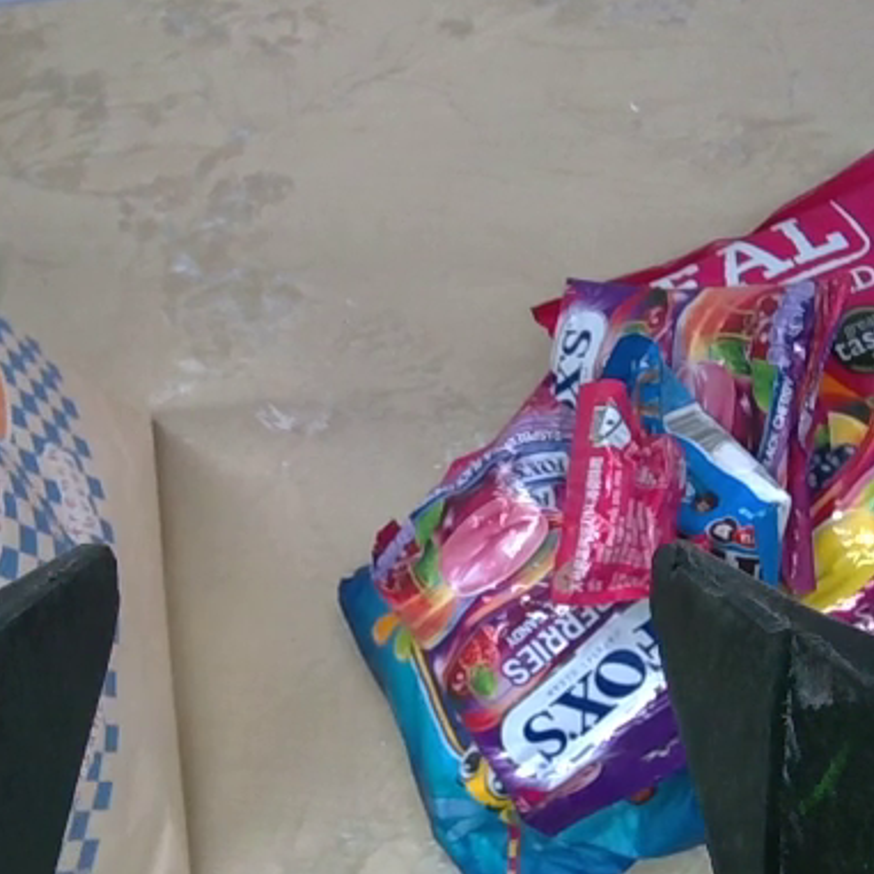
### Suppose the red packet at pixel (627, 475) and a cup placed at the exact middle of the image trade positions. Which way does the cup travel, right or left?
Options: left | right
right

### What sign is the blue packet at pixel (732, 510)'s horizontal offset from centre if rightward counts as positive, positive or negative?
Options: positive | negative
positive

